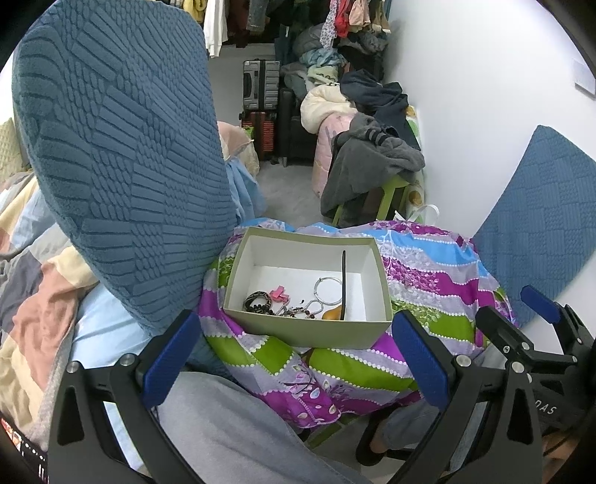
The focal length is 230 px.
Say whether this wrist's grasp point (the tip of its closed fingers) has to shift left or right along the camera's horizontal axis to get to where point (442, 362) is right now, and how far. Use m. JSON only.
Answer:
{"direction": "right", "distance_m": 0.052}

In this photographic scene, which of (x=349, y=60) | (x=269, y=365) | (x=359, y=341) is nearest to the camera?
(x=269, y=365)

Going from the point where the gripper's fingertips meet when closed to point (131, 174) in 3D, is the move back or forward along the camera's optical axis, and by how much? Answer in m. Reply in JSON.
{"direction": "forward", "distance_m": 0.040}

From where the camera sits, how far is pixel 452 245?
536mm

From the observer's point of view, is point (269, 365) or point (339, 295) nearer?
point (269, 365)

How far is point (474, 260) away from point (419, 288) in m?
0.20

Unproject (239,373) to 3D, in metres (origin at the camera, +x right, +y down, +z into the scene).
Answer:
(-0.081, 0.186, 0.289)

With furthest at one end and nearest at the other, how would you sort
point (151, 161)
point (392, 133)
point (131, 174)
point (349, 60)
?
1. point (349, 60)
2. point (392, 133)
3. point (151, 161)
4. point (131, 174)

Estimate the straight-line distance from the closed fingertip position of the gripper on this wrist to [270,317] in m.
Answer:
0.18

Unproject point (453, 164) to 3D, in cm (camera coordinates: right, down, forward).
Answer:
(67.1, -34.3, 75.9)

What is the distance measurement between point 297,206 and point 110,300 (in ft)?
4.01

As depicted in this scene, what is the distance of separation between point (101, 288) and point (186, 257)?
138mm

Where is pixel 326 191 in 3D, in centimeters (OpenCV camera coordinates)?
(15.5, -26.8, 112.0)

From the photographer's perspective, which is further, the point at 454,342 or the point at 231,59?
the point at 231,59

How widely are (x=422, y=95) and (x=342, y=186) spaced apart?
716 millimetres

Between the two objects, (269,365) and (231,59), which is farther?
(231,59)

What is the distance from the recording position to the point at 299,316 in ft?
1.34

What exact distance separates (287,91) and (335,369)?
1.61 m

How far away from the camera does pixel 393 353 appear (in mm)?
354

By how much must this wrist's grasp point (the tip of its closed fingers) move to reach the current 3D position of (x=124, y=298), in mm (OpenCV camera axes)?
(-157, 15, 35)

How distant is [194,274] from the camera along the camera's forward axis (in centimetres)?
32.0

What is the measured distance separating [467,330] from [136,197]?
0.62 meters

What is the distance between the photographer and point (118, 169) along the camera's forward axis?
15.0cm

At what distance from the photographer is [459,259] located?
511 millimetres

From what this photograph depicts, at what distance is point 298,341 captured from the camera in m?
0.34

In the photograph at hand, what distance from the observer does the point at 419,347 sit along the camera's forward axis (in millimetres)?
75

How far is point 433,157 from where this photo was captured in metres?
0.89
